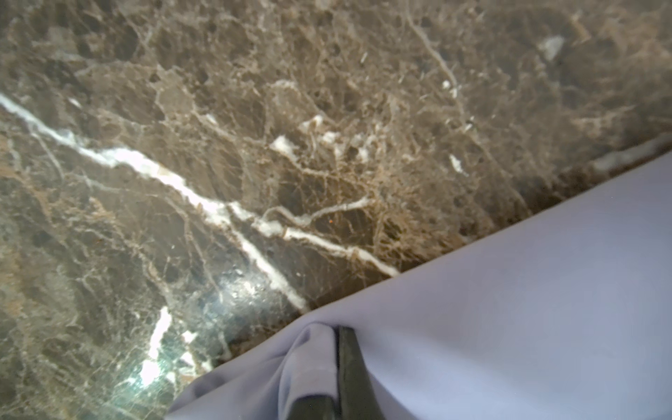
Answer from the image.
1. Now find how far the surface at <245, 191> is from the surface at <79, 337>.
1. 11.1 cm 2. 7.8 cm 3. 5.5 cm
1.
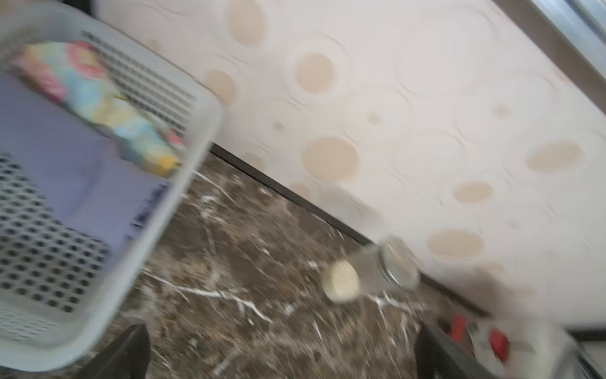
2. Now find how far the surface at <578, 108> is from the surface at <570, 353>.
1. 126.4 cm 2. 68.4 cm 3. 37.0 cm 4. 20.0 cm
3.
